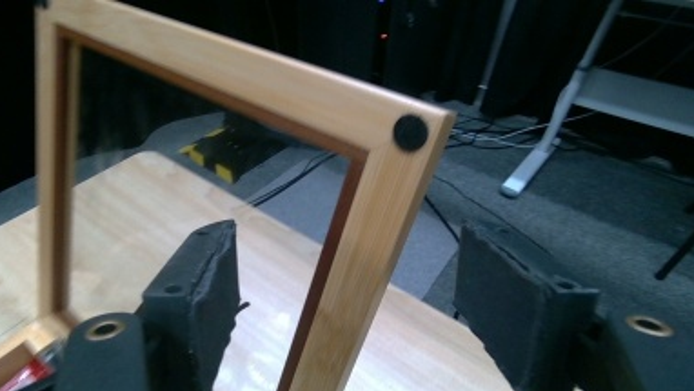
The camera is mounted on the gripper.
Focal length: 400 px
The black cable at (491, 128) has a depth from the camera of 1819 mm.
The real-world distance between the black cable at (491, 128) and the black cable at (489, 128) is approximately 8 mm.
